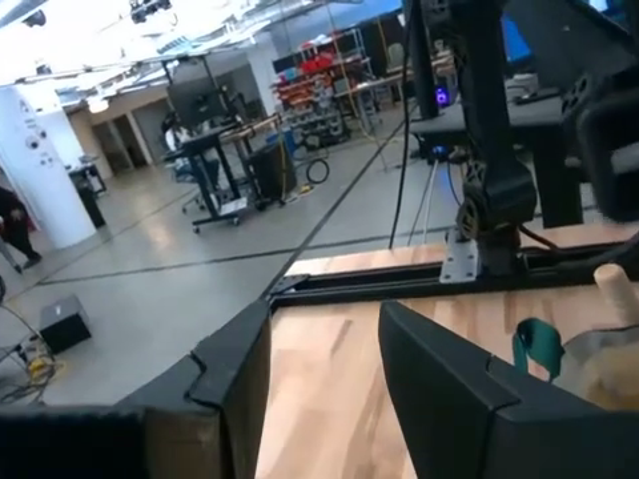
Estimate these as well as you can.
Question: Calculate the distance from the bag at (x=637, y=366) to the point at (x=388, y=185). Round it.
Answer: 4.0m.

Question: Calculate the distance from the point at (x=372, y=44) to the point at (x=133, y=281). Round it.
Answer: 3.9m.

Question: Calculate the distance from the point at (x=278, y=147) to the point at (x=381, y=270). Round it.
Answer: 4.3m.

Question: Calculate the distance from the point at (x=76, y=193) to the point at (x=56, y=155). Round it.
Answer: 0.5m.

